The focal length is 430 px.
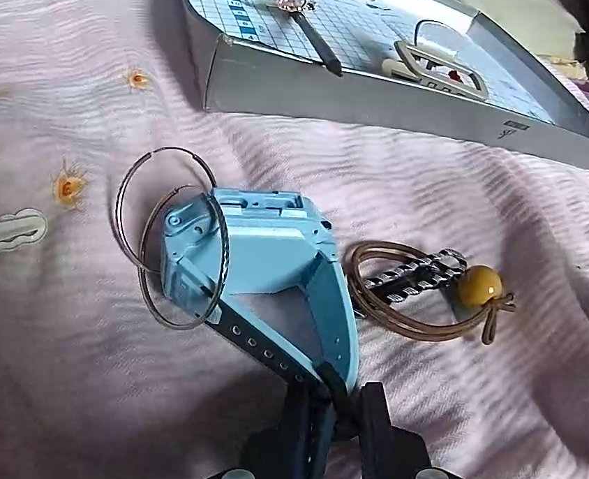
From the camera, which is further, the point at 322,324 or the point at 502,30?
the point at 502,30

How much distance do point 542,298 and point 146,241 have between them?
167mm

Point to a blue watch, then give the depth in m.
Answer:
(252, 264), 0.132 m

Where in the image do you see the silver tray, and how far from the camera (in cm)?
(398,96), 19.6 cm

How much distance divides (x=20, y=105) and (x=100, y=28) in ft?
0.255

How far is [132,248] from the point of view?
134mm

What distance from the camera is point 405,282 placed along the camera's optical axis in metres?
0.158

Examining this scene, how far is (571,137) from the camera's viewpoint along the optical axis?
0.850 feet

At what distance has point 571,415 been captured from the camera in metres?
0.133

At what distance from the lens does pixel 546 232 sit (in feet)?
0.632

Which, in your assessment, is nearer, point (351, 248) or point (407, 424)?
point (407, 424)

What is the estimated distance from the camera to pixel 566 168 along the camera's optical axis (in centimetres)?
28.6

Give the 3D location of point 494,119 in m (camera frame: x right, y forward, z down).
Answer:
(0.115, 0.226, -0.073)

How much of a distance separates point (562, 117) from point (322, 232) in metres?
0.350

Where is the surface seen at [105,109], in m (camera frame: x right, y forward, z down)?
(-0.079, 0.161, -0.056)

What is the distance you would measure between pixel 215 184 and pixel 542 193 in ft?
0.710

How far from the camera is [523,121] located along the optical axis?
0.762 ft

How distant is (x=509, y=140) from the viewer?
0.251m
